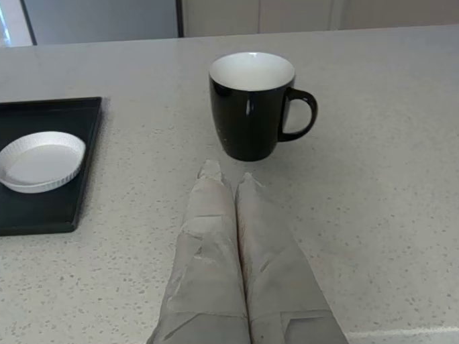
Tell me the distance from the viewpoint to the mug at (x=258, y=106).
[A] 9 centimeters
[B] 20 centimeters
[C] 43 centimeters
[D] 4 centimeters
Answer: [C]
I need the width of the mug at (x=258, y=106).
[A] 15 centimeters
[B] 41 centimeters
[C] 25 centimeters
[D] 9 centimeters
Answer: [D]
